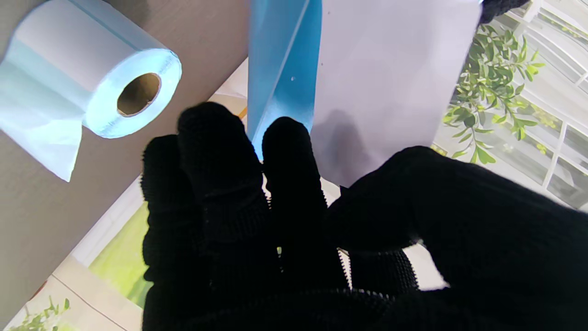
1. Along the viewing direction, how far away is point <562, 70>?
21.6in.
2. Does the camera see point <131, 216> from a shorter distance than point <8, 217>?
No.
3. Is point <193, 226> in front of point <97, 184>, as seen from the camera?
Yes.
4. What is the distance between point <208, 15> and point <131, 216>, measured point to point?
13.1in.
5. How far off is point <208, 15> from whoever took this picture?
12.4in.
